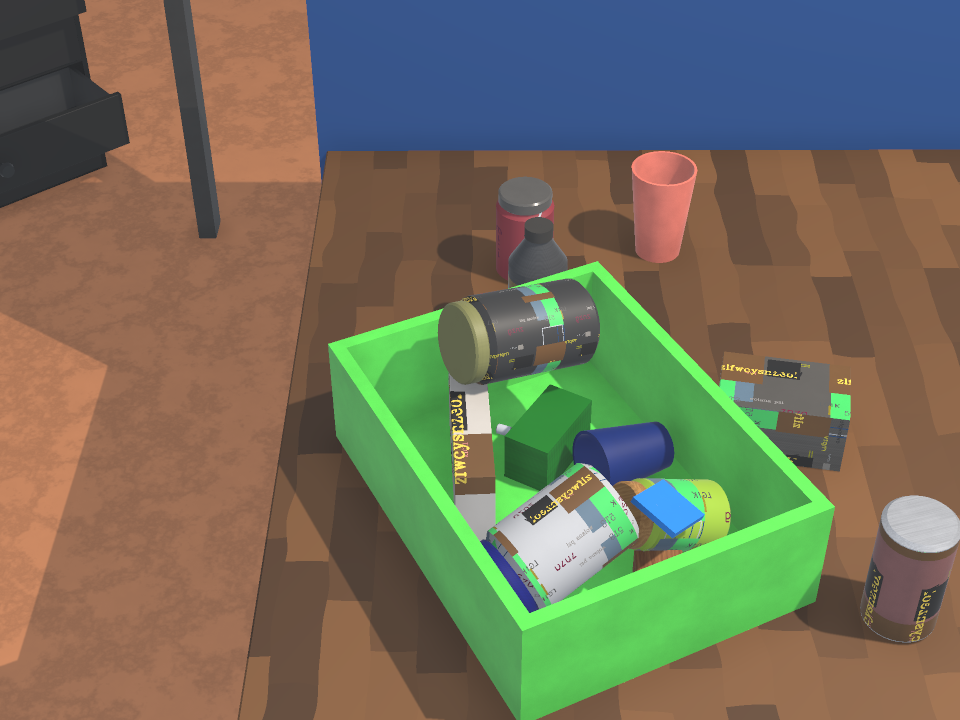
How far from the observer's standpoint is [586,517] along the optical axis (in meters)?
1.251

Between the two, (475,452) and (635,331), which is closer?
(475,452)

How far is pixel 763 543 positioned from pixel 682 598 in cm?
8.2

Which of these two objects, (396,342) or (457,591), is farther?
(396,342)

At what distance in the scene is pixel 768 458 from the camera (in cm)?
131.7

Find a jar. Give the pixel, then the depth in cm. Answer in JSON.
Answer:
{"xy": [518, 332], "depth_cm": 138.2}

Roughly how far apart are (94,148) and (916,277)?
1667mm

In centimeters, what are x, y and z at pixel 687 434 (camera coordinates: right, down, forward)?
(20.1, 7.2, 144.5)

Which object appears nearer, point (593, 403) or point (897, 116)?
point (593, 403)

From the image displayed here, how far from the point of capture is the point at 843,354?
5.292 ft

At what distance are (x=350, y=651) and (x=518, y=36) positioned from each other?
0.857m

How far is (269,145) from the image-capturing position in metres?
3.098

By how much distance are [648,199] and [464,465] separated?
48.8 centimetres

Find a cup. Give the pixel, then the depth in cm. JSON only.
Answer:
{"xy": [625, 450], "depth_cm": 140.6}

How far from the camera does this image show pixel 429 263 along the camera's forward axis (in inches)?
68.75

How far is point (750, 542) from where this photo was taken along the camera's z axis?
1.239 meters

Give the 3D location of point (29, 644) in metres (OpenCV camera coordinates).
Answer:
(-0.627, 0.396, 2.079)

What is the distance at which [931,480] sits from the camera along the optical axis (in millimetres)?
1462

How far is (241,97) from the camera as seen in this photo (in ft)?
10.670
